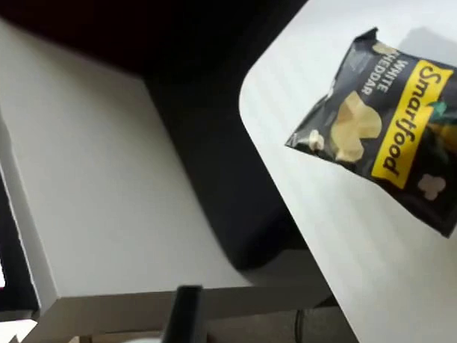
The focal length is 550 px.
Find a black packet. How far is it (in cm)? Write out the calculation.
Pixel: (417, 122)
Opposite edges: (381, 186), (450, 66)
Apparent size = sqrt((450 - 381)^2 + (186 - 66)^2) = 138 px
Actual size ≈ 9.8 cm
Distance from the camera = focal length * actual size / apparent size = 550 * 9.8 / 138 = 39.1 cm
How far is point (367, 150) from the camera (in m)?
0.418
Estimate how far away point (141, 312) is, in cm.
89.0
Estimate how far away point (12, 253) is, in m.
0.774
